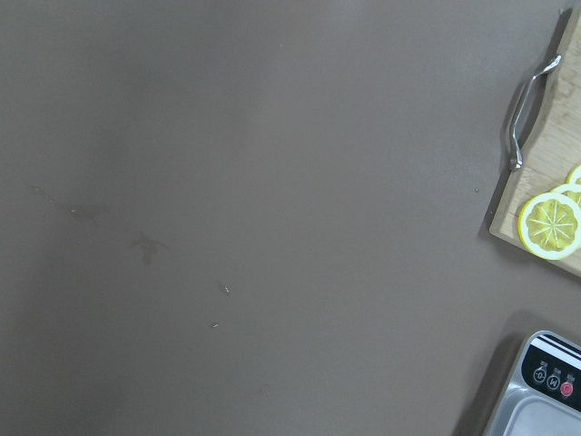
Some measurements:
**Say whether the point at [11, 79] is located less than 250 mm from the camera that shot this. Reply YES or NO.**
NO

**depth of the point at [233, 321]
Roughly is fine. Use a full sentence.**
The distance from the camera to the point at [233, 321] comes out to 346 mm.

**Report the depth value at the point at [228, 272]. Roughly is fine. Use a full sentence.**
The z-distance from the camera to the point at [228, 272] is 347 mm.

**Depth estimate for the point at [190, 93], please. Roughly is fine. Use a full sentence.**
The distance between the lens and the point at [190, 93] is 347 mm.

